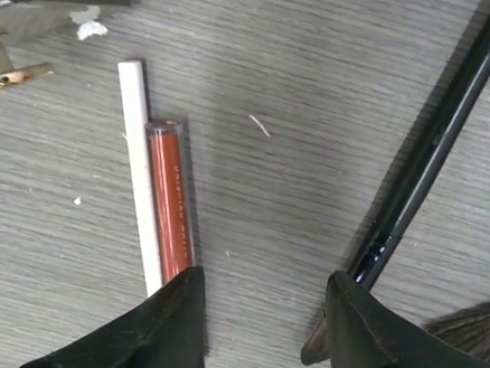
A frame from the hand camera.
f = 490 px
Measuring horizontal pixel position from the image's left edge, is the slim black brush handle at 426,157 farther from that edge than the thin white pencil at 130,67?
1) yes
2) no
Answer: 1)
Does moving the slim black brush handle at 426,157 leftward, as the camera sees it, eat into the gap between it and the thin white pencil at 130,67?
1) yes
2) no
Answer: 1)
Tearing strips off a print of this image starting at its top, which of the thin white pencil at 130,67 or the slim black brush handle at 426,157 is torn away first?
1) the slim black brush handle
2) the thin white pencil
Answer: 2)
